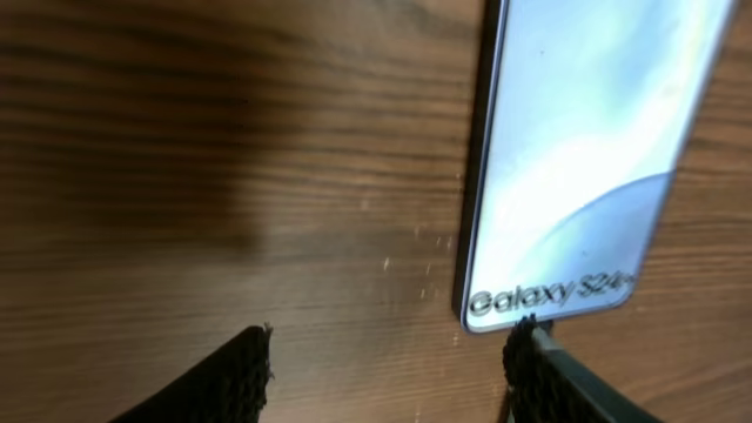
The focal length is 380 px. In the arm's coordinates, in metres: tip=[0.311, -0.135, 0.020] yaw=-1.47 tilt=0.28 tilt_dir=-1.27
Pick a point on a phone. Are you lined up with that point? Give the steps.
Phone: at (593, 71)
Where the gripper would land: (346, 277)
Error right in the picture: about 0.073 m
Error up in the picture: about 0.064 m
Picture right, in the arm's axes = (cos(yaw), sin(yaw)) = (cos(-1.47), sin(-1.47)) = (0.101, -0.995)
Picture up, in the arm's axes = (-sin(yaw), cos(yaw)) = (0.995, 0.101)
Move = error right * picture right + error up * picture up = 0.073 * (0.101, -0.995) + 0.064 * (0.995, 0.101) = (0.071, -0.066) m
New position = tip + move = (0.311, -0.135) + (0.071, -0.066) = (0.382, -0.201) m
Length of the move = sqrt(0.071^2 + (-0.066)^2) = 0.097 m
Lined up (within 0.02 m)? 0.097 >= 0.02, so no
